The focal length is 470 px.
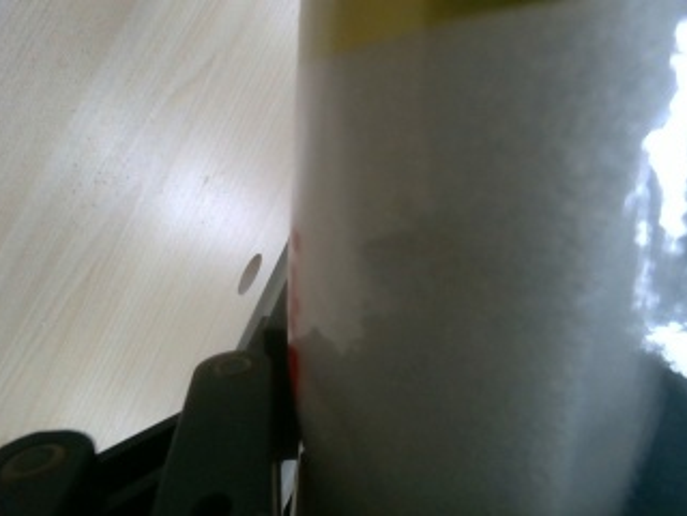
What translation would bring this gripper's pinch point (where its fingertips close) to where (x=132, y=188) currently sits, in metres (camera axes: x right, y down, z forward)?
(-0.132, -0.045, 0.152)

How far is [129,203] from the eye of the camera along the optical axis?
0.877ft

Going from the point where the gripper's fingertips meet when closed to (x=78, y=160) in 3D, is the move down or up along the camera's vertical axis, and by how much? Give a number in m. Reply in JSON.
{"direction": "up", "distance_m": 0.050}

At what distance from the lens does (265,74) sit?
1.189 feet

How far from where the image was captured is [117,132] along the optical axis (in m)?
0.233

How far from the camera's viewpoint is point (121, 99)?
0.741 ft

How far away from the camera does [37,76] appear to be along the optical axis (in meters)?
0.179

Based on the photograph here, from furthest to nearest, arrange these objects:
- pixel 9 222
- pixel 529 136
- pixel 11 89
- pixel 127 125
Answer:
pixel 127 125 > pixel 9 222 > pixel 11 89 > pixel 529 136

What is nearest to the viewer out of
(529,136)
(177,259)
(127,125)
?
(529,136)

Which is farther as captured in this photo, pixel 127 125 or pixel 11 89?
pixel 127 125

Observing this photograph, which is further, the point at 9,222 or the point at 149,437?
the point at 9,222

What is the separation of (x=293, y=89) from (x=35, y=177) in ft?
0.887

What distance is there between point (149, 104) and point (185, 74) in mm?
32

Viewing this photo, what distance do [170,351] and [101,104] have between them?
0.823 ft

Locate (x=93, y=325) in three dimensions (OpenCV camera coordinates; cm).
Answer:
(-14.6, 4.0, 28.3)

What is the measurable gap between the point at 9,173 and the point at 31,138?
0.015m

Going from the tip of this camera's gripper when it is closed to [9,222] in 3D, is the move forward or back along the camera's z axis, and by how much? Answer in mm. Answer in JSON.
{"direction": "forward", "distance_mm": 84}

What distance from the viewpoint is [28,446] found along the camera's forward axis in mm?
61

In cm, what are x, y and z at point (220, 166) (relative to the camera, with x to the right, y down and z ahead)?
(-9.2, -6.8, 35.7)

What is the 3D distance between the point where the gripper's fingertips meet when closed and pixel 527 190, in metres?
0.062

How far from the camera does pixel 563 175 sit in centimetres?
5.1

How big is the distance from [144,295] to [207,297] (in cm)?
11.8

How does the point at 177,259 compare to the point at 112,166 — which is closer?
the point at 112,166

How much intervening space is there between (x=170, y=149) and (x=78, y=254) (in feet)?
0.264

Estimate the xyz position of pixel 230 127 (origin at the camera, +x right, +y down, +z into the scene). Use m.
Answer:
(-0.081, -0.095, 0.346)

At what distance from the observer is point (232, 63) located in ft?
1.018

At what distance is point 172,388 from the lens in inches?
17.85
